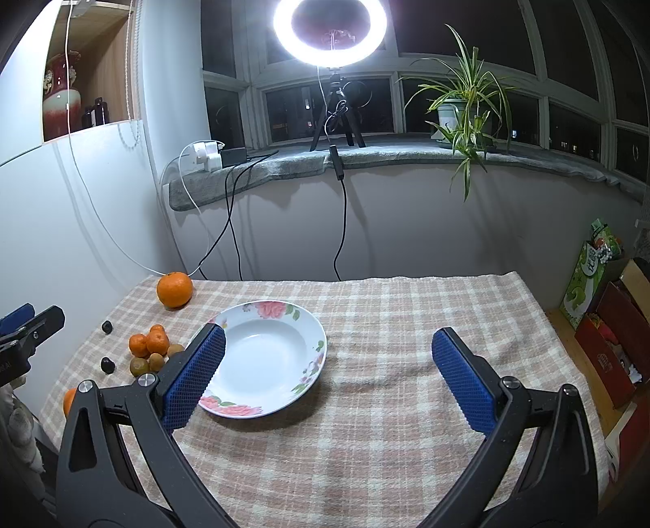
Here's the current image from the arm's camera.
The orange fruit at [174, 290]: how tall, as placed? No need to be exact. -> approximately 5 centimetres
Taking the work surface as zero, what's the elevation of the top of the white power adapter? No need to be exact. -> approximately 26 centimetres
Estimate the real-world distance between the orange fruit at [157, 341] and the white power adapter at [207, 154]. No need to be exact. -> approximately 43 centimetres
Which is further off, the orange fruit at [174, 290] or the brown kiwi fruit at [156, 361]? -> the orange fruit
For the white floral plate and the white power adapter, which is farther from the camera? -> the white power adapter
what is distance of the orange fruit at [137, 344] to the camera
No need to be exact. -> approximately 28 centimetres
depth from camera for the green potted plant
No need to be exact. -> approximately 35 centimetres
